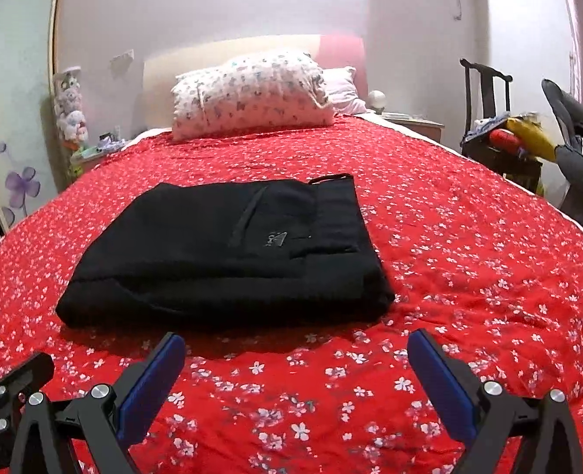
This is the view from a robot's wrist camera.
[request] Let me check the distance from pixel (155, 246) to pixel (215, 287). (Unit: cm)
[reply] 9
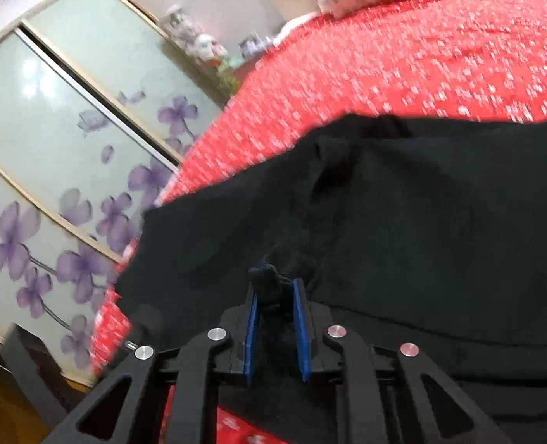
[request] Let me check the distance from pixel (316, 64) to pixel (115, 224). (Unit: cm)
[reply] 134
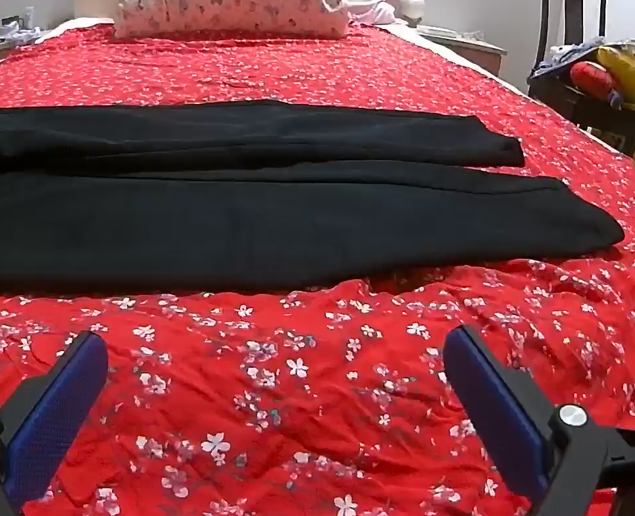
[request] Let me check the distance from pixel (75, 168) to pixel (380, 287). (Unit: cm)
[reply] 29
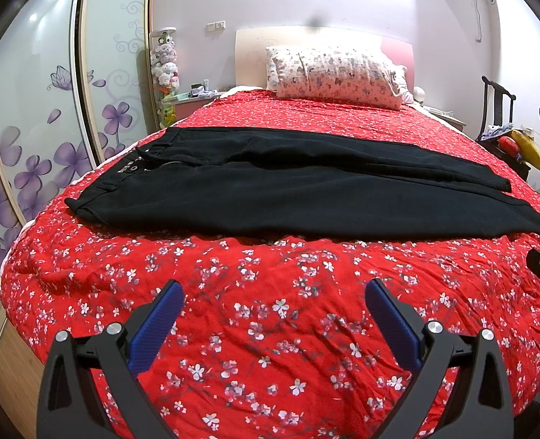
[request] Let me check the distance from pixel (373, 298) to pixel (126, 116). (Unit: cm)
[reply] 205
